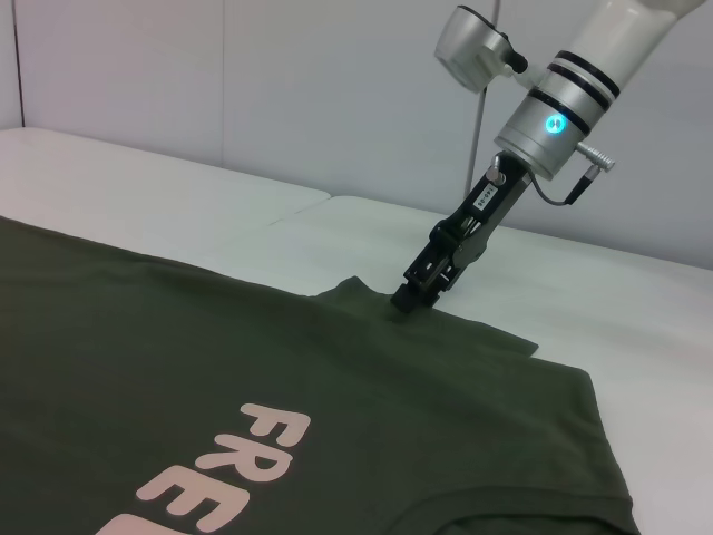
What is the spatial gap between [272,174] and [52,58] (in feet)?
1.283

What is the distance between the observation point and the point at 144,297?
556 mm

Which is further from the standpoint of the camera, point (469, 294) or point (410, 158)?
point (410, 158)

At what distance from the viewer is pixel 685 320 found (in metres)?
0.614

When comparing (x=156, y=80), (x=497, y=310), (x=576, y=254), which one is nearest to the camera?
(x=497, y=310)

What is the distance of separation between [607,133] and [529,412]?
0.433m

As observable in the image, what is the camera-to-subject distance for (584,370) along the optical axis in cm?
49.6

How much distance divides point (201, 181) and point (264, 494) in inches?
24.41

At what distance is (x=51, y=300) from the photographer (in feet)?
1.758

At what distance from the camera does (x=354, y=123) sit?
34.25 inches

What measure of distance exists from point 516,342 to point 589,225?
32.3cm

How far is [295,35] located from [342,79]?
8.3cm

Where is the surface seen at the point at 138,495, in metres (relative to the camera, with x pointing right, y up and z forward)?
(-0.105, -0.112, 0.342)

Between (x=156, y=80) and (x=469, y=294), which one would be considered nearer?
(x=469, y=294)

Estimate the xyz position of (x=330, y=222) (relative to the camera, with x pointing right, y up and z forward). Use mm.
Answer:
(-22, 58, 791)

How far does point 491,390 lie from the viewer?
458 millimetres

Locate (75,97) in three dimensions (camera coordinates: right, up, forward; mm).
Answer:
(-414, 263, 1036)

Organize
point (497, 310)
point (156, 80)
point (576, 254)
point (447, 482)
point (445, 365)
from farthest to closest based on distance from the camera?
point (156, 80), point (576, 254), point (497, 310), point (445, 365), point (447, 482)

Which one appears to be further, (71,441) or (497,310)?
(497,310)

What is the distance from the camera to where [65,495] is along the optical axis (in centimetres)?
33.9

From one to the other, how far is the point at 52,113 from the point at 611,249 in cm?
83.8

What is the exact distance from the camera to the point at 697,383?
0.504m

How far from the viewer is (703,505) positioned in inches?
14.75
